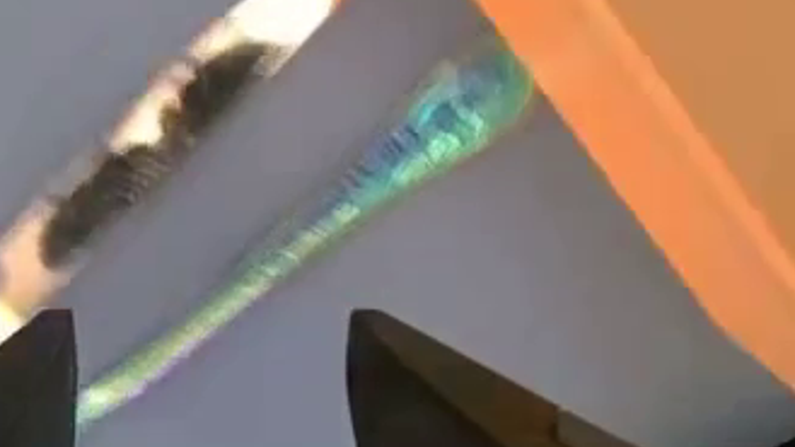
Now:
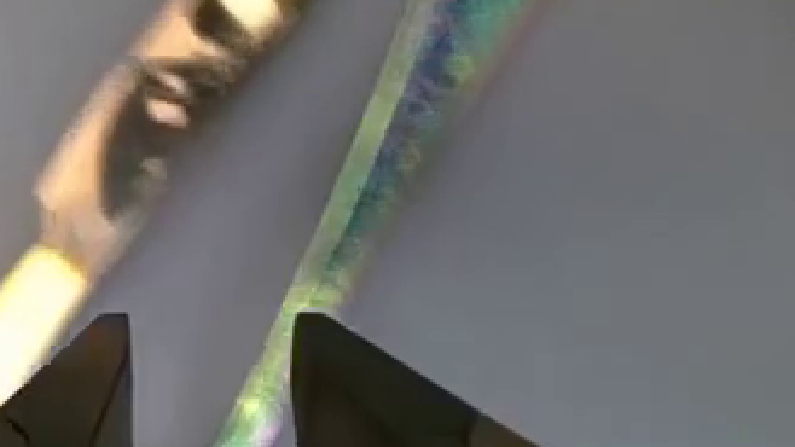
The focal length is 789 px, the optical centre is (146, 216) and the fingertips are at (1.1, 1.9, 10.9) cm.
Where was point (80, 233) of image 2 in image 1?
[21, 287]
